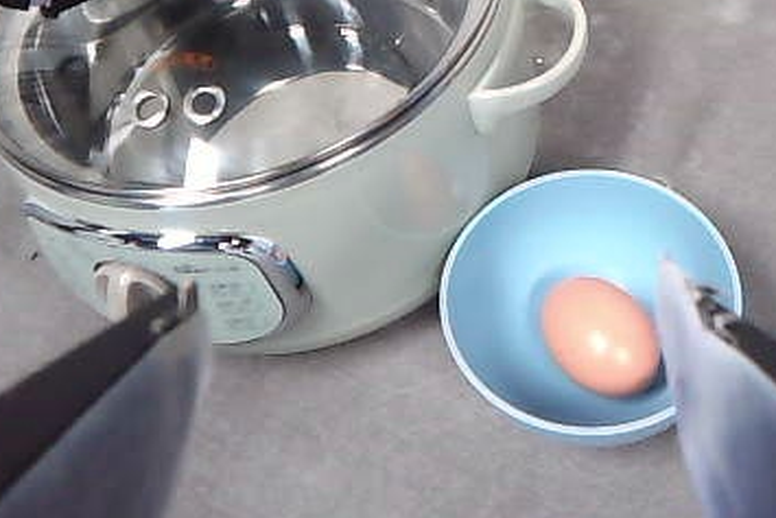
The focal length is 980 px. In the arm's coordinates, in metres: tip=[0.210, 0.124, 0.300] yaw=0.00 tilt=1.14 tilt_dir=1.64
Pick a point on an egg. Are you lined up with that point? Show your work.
Egg: at (600, 333)
Where the gripper would land if lowered vertically: below the image
Gap right in the image ≈ 0.036 m
Gap up in the image ≈ 0.140 m
Image right, in the arm's axes = (cos(yaw), sin(yaw)) = (cos(0.00), sin(0.00)) = (1.000, 0.000)
Image up, in the arm's axes = (-sin(yaw), cos(yaw)) = (0.000, 1.000)
Move = gap right × image right + gap up × image up = 0.036 × (1.000, 0.000) + 0.140 × (0.000, 1.000) = (0.036, 0.140) m
New position = tip + move = (0.210, 0.124) + (0.036, 0.140) = (0.246, 0.264) m
Length of the move = √(0.036² + 0.140²) = 0.145 m
Lined up (within 0.02 m)? 0.145 ≥ 0.02, so no
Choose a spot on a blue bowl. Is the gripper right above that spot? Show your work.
Blue bowl: at (569, 224)
Where the gripper would land if lowered vertically: below the image
Gap right in the image ≈ 0.028 m
Gap up in the image ≈ 0.195 m
Image right, in the arm's axes = (cos(yaw), sin(yaw)) = (cos(0.00), sin(0.00)) = (1.000, 0.000)
Image up, in the arm's axes = (-sin(yaw), cos(yaw)) = (0.000, 1.000)
Move = gap right × image right + gap up × image up = 0.028 × (1.000, 0.000) + 0.195 × (0.000, 1.000) = (0.028, 0.195) m
New position = tip + move = (0.210, 0.124) + (0.028, 0.195) = (0.238, 0.319) m
Length of the move = √(0.028² + 0.195²) = 0.197 m
Lined up (within 0.02 m)? 0.197 ≥ 0.02, so no
